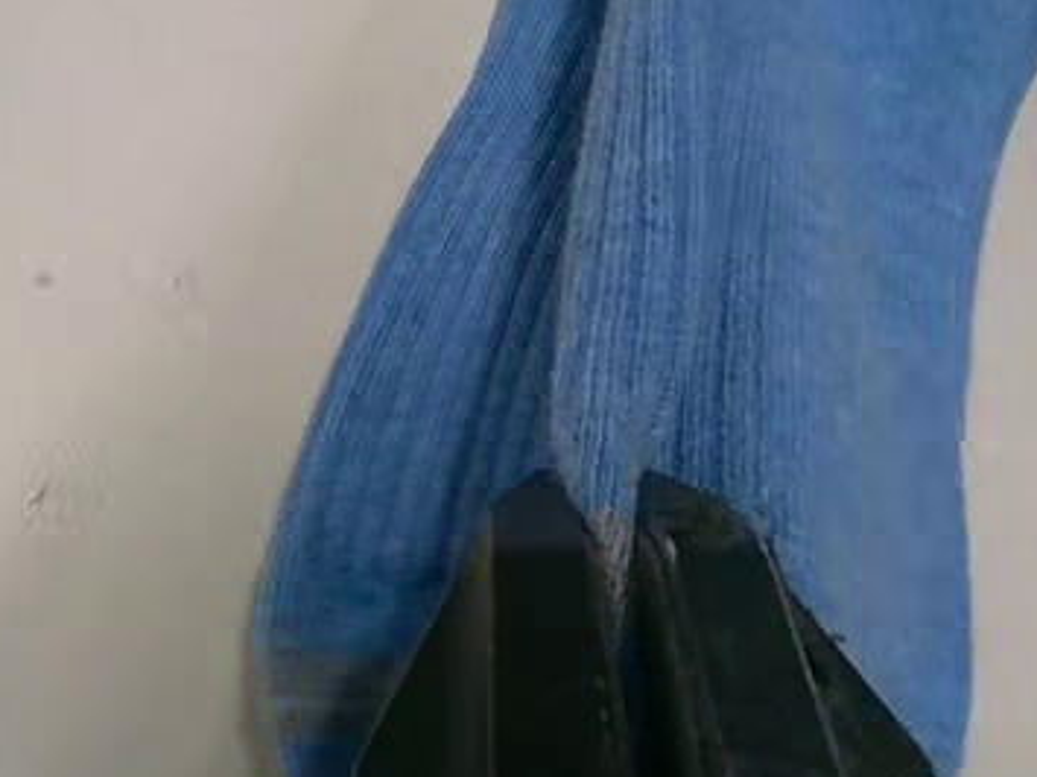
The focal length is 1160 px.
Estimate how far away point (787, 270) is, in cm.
12.5
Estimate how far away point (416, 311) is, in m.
0.126
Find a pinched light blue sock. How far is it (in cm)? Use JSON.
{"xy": [685, 246], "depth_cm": 11.4}
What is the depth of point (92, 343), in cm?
14.1
